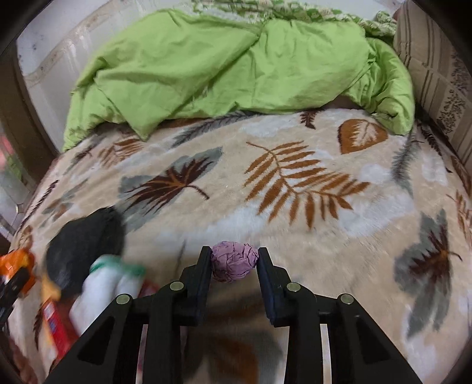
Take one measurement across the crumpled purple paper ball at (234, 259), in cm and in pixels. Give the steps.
Actual size ≈ 2.6 cm
Endpoints: (233, 281), (235, 242)
Apparent size = sqrt((235 - 233)^2 + (281 - 242)^2) = 39 px
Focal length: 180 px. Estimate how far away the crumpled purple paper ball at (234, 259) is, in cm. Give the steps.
Distance = focal length * actual size / apparent size = 180 * 2.6 / 39 = 12.0 cm
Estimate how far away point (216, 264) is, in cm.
11.3
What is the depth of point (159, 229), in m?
0.184
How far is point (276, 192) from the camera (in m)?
0.192
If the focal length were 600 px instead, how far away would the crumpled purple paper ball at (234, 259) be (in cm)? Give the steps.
Distance = focal length * actual size / apparent size = 600 * 2.6 / 39 = 40.0 cm
